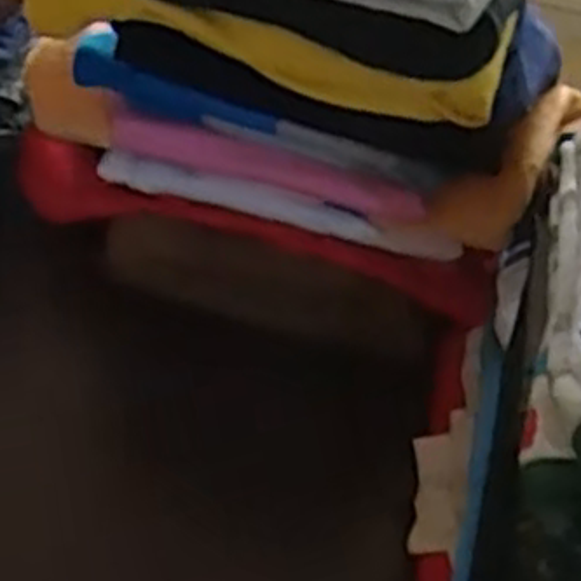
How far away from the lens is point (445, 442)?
676mm

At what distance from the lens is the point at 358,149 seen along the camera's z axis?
68.5cm

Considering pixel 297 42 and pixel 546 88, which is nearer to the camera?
pixel 297 42

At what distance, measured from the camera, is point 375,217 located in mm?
716

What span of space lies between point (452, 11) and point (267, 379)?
343mm

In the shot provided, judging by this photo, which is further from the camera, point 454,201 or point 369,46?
point 454,201

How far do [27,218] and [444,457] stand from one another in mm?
361

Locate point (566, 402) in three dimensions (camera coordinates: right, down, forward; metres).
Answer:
(0.120, 0.048, 0.489)

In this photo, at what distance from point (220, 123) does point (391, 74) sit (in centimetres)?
11.8

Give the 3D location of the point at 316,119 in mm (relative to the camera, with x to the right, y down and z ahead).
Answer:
(16, -105, 678)

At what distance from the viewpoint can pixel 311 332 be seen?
801 mm

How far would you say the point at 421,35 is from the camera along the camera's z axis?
605mm

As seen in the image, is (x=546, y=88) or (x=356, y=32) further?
(x=546, y=88)

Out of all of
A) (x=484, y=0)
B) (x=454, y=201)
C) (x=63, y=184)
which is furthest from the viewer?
(x=63, y=184)

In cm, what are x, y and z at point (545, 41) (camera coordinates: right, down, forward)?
(18.0, -17.7, 78.0)

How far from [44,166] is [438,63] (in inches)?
12.50

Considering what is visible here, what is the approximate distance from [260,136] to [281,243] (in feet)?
0.321

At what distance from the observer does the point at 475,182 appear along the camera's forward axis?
67.8cm

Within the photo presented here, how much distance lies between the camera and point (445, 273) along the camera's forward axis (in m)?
0.746

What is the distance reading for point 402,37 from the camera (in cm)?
61.2

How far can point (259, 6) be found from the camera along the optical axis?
0.630 meters

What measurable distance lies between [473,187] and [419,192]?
34mm

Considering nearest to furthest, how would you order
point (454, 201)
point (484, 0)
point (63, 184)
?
point (484, 0) → point (454, 201) → point (63, 184)
